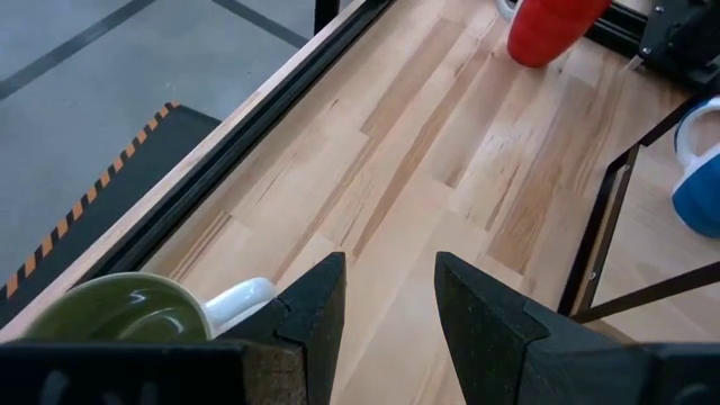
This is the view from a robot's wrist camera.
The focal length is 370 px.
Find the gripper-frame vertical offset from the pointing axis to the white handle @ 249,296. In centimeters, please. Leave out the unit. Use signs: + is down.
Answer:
6.7
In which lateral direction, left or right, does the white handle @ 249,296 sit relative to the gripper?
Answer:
left
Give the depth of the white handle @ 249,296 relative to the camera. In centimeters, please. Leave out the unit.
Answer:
21.3
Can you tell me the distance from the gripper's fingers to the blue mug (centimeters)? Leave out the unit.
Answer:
33.3
